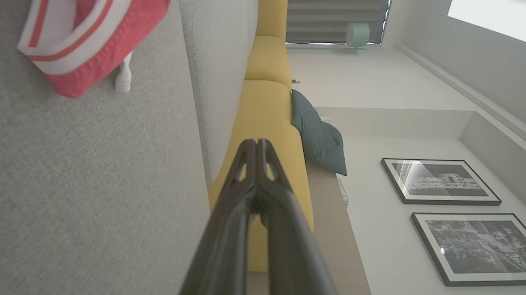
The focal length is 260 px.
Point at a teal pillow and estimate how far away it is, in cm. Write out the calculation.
Position in the image: (321, 137)
Opposite edges: (303, 96), (332, 171)
Size in pixels = sqrt((332 - 303)^2 + (171 - 96)^2) = 80 px
True size ≈ 46.1 cm
Distance = focal length * true size / size in pixels = 260 * 46.1 / 80 = 149.8 cm
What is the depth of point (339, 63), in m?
3.057
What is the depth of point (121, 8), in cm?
13.3
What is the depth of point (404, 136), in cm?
221.0
